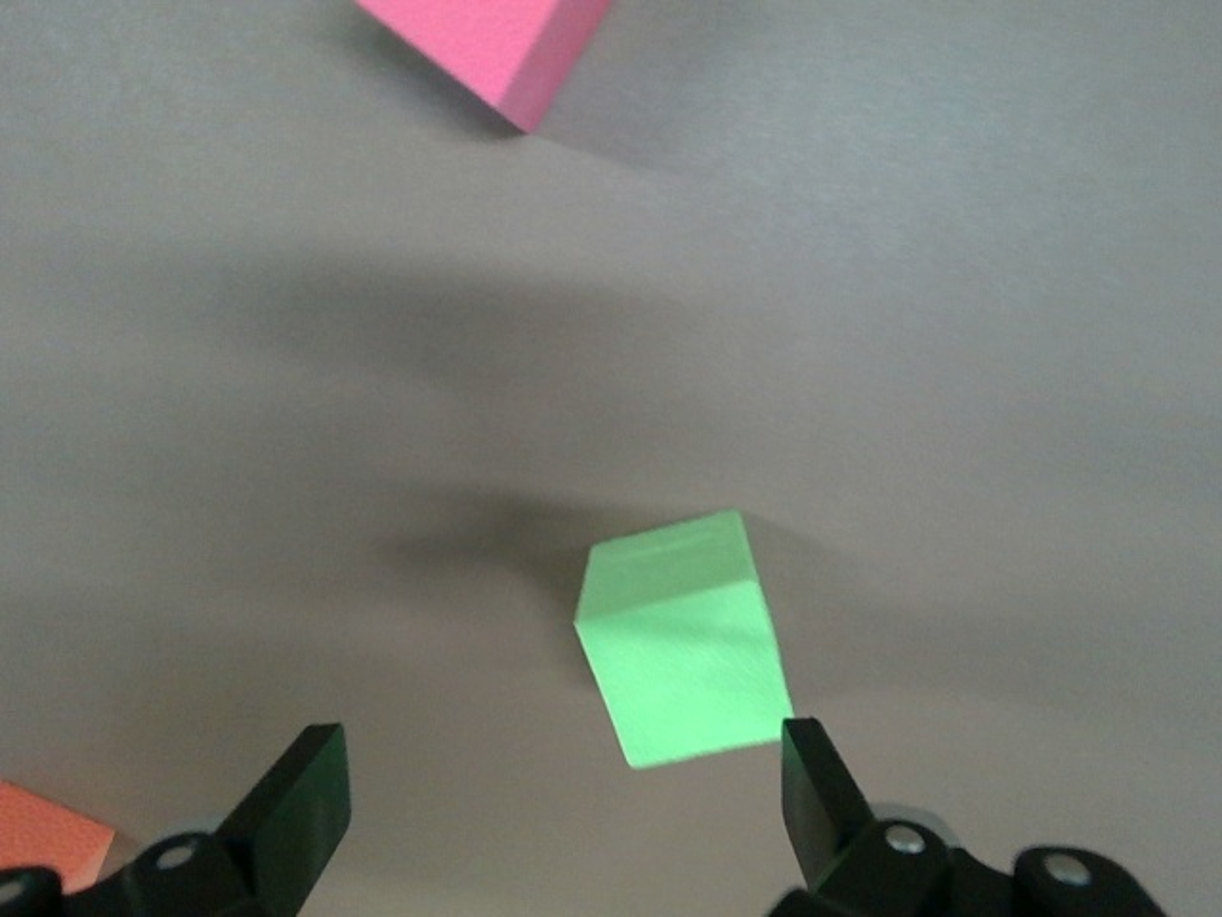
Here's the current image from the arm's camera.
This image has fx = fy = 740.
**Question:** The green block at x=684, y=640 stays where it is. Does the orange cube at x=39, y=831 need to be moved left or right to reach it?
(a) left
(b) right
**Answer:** b

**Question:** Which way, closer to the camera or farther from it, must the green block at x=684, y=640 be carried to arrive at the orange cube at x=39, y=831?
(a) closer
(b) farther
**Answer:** b

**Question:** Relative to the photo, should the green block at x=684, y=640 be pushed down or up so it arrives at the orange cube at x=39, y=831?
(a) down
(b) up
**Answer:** a

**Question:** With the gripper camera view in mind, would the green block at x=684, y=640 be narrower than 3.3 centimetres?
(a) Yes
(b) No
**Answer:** b

